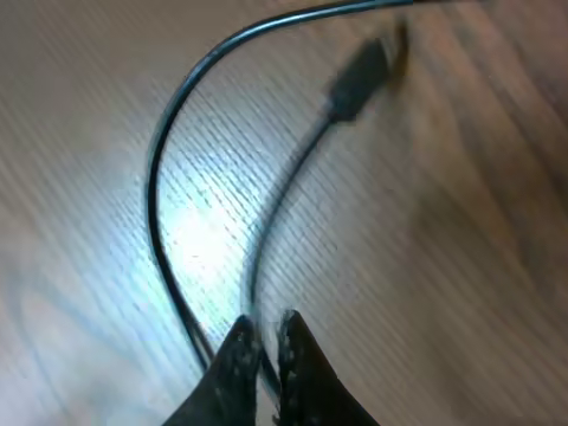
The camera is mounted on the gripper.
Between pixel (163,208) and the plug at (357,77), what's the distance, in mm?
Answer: 107 mm.
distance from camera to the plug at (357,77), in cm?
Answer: 15.1 cm.
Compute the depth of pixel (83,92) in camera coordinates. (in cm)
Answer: 18.4 cm.
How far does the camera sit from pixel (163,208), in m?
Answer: 0.185 m.
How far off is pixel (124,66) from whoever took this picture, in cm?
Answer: 17.6 cm.
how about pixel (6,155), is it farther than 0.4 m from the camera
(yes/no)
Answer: No.
